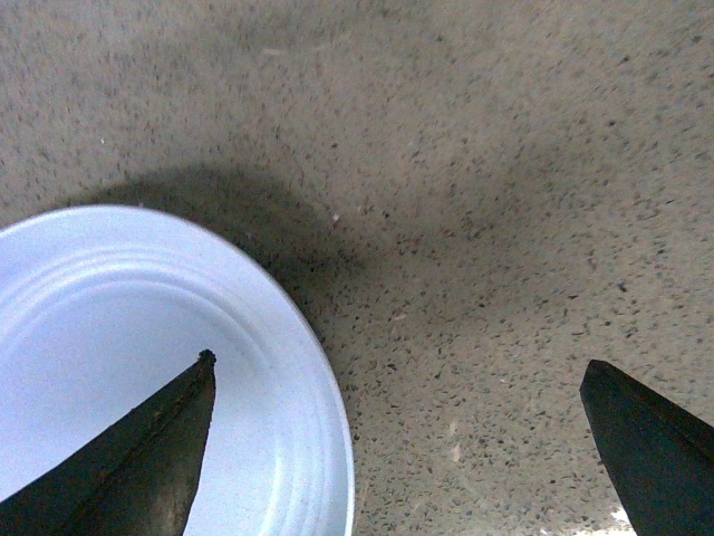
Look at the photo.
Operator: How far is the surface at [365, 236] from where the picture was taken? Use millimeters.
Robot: 208 mm from the camera.
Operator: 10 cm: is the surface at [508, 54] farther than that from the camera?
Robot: yes
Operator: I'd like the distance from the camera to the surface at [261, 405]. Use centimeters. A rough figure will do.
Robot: Depth: 19 cm.
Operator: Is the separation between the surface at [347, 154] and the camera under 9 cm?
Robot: no
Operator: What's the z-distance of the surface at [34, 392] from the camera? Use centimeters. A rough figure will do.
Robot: That's 21 cm.
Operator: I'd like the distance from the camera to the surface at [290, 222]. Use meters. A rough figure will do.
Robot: Roughly 0.21 m from the viewpoint.
